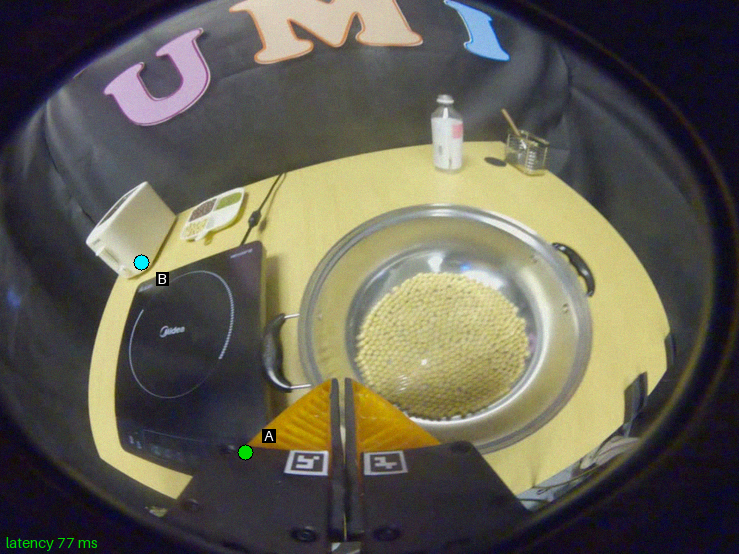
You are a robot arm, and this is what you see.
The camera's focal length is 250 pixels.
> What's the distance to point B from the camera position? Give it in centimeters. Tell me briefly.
Roughly 35.2 cm.
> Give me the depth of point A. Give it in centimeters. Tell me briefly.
Approximately 5.6 cm.
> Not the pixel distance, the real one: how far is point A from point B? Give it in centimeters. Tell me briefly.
About 53.6 cm apart.
